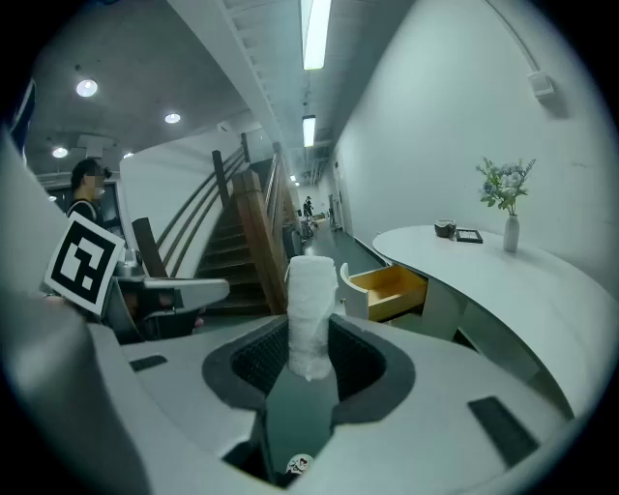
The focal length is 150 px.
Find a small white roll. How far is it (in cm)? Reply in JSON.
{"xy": [310, 314], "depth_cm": 10.0}
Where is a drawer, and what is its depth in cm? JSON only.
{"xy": [391, 289], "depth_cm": 64.5}
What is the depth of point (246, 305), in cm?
137.4
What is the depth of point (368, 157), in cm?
162.5
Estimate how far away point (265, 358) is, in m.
0.07
